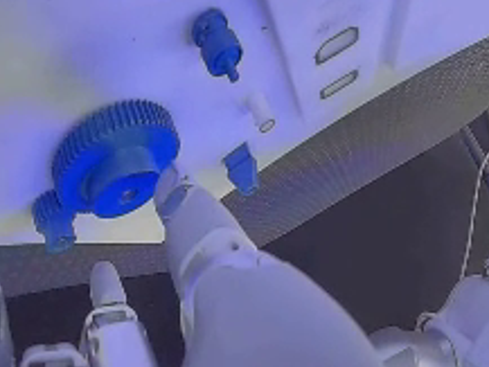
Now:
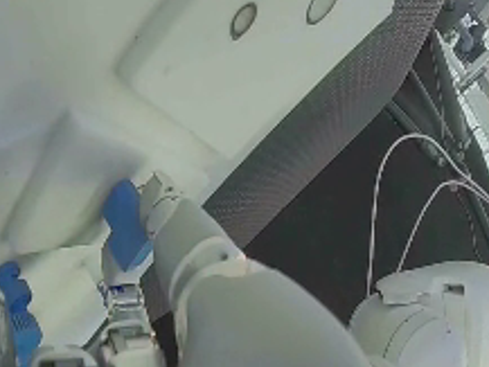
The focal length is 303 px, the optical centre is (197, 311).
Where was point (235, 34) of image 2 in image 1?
out of view
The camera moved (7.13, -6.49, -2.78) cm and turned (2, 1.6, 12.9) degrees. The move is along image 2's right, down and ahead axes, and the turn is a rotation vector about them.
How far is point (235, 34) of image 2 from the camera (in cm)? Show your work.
In image 1: out of view, so can't triangulate
Depth ≈ 9.4 cm
